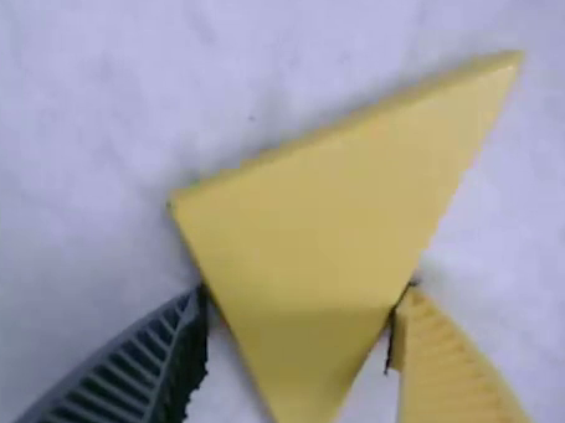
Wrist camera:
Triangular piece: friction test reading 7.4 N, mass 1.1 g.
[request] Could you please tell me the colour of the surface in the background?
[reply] Pale greyish white
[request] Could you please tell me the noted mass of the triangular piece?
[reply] 1.1 g
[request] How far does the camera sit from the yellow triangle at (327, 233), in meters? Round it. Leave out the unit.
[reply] 0.11
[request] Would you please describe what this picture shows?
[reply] A flat yellow triangular piece sits between two gripper fingers, one dark and ribbed and the other yellowish, above a pale surface.
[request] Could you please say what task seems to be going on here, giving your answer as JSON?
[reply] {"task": "gripping a yellow triangular piece"}
